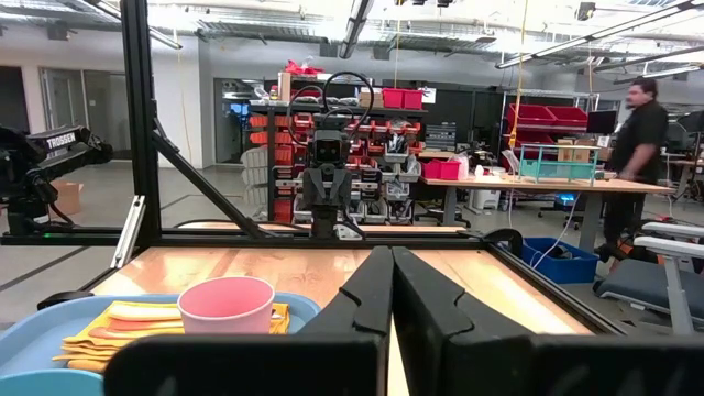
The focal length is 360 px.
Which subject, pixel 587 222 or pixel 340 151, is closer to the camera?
pixel 340 151

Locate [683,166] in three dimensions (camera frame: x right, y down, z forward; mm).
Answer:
(4054, -410, 4333)

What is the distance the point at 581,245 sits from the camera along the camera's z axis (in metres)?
2.903

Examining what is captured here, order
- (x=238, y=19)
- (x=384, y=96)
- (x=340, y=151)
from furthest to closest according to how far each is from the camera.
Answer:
1. (x=238, y=19)
2. (x=384, y=96)
3. (x=340, y=151)

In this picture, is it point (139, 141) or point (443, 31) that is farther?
point (443, 31)

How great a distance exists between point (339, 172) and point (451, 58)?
4.969m

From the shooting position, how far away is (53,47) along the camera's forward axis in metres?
4.719

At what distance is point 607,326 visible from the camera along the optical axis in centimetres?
46.4

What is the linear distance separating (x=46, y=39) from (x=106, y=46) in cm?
71.7

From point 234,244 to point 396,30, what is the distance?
4688 mm

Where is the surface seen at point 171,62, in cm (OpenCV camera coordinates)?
(-249.3, -188.4, 483.0)

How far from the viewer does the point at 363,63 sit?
196.88 inches

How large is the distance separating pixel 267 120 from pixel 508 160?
1.823 metres

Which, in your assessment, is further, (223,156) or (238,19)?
(223,156)

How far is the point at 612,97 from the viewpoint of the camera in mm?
4906

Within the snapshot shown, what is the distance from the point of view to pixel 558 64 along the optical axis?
4.938m

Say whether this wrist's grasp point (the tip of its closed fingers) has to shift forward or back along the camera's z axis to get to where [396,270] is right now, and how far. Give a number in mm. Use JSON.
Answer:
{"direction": "back", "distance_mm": 23}

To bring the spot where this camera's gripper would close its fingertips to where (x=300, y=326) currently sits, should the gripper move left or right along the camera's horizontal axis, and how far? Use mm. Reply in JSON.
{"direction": "left", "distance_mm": 78}

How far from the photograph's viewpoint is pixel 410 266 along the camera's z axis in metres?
0.087

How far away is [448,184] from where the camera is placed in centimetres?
229.6

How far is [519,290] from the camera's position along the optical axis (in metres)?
0.587

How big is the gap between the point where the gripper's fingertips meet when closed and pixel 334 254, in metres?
0.609

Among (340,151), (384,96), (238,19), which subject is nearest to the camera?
(340,151)

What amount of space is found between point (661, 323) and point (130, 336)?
1.904 m

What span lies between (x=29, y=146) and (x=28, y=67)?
18.941ft

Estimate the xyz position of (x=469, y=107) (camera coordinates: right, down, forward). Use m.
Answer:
(1.306, -1.047, 4.010)

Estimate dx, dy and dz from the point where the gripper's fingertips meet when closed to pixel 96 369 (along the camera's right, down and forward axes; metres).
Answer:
(-0.265, 0.149, 0.240)
